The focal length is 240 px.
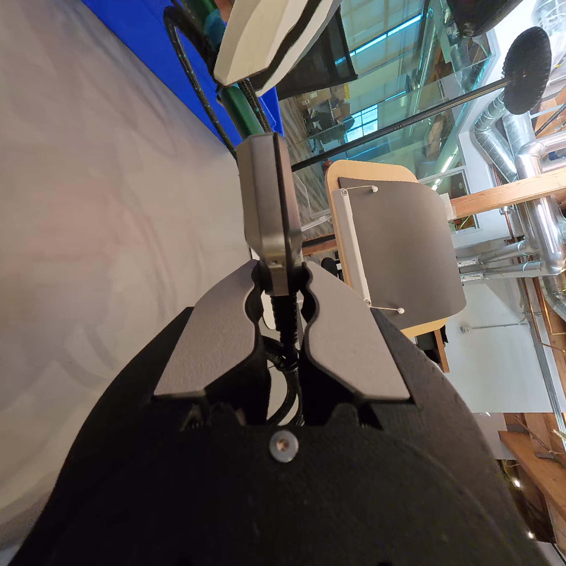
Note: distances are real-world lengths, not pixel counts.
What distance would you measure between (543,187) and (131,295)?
3.30 meters

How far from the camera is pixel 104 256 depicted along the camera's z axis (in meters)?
0.19

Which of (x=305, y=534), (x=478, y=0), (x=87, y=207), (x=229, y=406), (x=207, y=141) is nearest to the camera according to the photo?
(x=305, y=534)

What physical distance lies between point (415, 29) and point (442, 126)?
2389 millimetres

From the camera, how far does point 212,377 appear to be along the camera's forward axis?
0.07 metres

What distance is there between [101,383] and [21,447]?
0.154 feet

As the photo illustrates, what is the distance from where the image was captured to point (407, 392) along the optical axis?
6.4cm

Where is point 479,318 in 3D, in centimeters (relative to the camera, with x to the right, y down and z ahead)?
(322.8, 58.8, 389.6)

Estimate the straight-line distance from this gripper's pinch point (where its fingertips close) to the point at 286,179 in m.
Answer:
0.07

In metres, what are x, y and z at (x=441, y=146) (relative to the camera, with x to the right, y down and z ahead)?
(2.868, -2.478, 4.298)

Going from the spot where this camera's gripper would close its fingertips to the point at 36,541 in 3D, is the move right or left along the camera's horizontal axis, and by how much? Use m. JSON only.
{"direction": "left", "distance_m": 0.042}

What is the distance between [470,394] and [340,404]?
5.25m

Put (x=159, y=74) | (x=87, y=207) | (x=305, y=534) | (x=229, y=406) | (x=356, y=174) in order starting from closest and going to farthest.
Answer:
(x=305, y=534) < (x=229, y=406) < (x=87, y=207) < (x=159, y=74) < (x=356, y=174)

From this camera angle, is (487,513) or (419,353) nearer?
(487,513)

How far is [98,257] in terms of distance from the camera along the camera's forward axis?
0.19 m

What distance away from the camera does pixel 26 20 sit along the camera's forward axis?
176 mm

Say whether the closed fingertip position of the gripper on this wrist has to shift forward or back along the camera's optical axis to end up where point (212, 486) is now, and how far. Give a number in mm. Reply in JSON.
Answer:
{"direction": "back", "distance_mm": 100}

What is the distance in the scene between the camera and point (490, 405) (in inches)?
150.26

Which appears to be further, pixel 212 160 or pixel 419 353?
pixel 212 160

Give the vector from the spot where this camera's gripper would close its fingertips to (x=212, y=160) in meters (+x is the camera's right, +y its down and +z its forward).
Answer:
(-0.112, -0.184, 0.234)

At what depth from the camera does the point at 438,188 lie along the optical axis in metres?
4.28

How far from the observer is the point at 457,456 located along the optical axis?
52 millimetres

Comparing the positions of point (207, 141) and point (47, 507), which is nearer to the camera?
point (47, 507)

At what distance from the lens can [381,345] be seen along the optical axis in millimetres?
77

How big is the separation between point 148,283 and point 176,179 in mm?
143

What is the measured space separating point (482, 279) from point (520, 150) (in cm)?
210.9

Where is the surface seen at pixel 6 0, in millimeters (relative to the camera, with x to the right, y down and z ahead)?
(-195, -199, 168)
